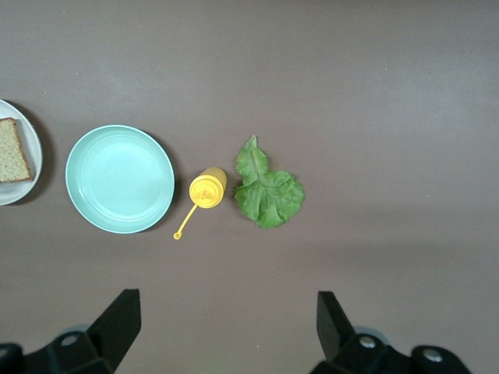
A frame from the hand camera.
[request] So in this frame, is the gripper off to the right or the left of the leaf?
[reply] Left.
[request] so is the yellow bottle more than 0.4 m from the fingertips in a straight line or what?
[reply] No.
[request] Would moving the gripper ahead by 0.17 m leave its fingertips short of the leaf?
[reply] Yes.
